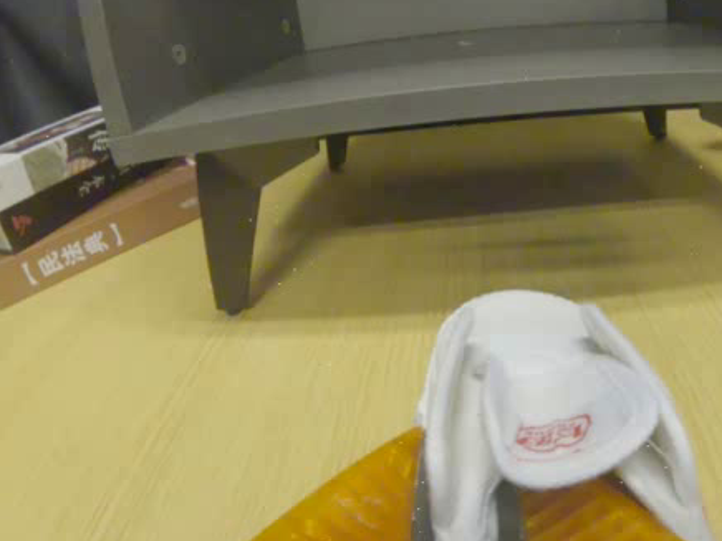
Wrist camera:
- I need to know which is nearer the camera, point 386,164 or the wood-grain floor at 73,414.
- The wood-grain floor at 73,414.
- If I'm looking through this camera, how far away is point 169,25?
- Around 24.5 centimetres.
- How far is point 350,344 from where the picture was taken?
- Around 25.7 centimetres.
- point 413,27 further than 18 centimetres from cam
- Yep.
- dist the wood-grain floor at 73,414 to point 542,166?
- Around 39.1 centimetres.
